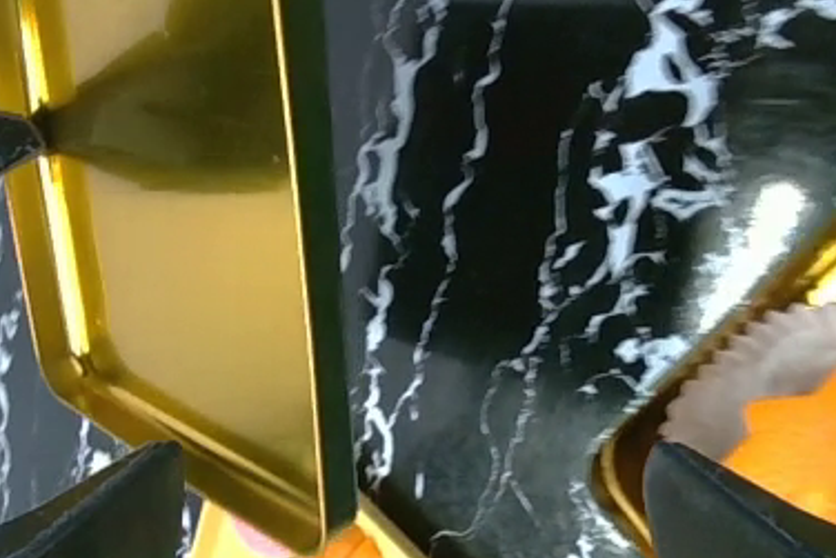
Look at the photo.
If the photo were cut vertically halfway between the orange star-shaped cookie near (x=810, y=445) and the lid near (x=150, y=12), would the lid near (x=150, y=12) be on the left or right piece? left
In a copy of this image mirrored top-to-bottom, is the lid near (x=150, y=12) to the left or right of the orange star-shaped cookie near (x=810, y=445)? left
